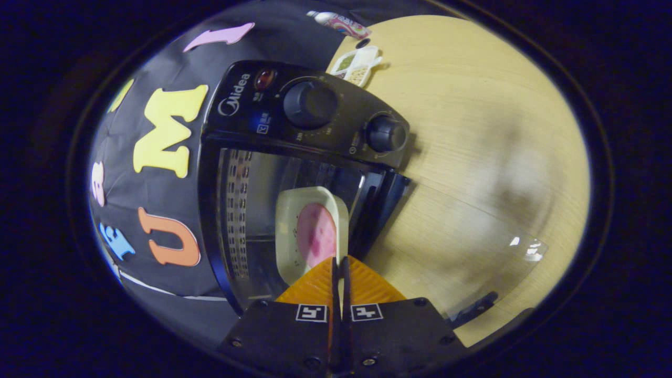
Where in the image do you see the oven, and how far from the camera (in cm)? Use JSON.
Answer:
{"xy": [304, 115], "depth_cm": 8.5}

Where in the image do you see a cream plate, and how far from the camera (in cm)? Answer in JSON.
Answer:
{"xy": [286, 231], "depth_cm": 24.4}

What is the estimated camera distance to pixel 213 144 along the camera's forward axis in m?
0.076

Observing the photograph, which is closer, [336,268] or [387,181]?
[336,268]

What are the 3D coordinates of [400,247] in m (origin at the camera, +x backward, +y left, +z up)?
(-0.195, -0.078, -0.079)

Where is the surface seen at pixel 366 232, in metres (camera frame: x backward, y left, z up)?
(-0.206, -0.035, -0.057)

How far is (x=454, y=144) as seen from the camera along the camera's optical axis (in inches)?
5.70

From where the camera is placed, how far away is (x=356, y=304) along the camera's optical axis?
0.243 feet

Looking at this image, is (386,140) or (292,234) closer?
(386,140)

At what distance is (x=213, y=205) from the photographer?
0.093 metres

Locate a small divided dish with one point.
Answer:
(358, 62)

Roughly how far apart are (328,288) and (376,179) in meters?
0.130

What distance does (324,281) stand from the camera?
102mm

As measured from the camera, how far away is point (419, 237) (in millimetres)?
174

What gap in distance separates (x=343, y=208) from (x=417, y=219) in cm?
9.4

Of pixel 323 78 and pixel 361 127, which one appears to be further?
pixel 361 127

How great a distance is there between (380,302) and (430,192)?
5.56 inches

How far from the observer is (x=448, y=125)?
0.484ft

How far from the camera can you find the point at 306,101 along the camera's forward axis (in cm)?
8.0

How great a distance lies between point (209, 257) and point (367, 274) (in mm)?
135
